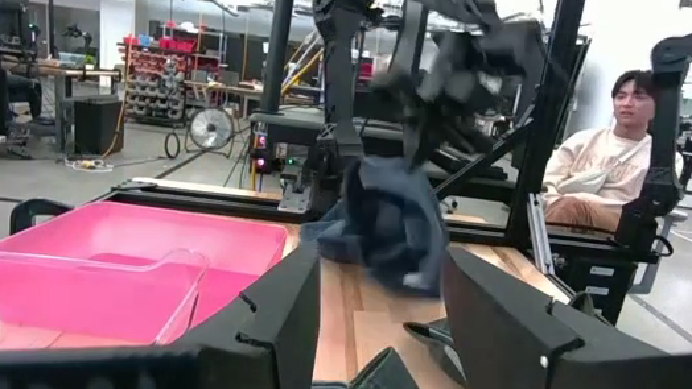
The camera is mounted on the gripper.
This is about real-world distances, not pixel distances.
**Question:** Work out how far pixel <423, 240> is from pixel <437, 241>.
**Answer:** The Euclidean distance from pixel <423, 240> to pixel <437, 241> measures 1.6 centimetres.

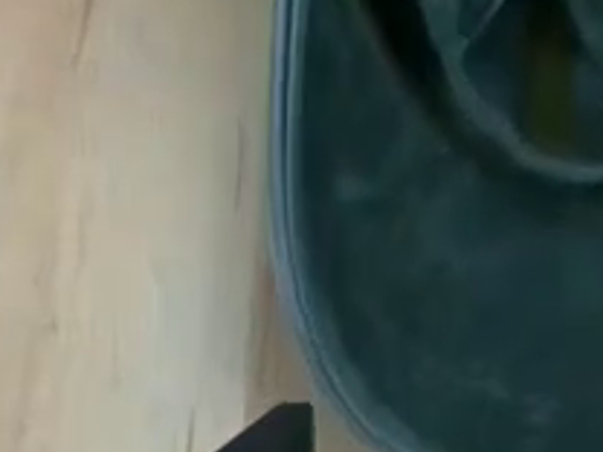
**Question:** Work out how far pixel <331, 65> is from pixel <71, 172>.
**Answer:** The Euclidean distance from pixel <331, 65> to pixel <71, 172> measures 6.4 centimetres.

